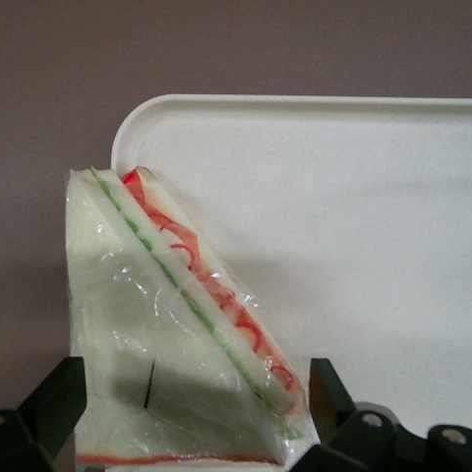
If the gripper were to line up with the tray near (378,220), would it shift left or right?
right
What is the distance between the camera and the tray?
about 20.4 cm
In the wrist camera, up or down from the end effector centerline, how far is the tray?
5.6 cm up
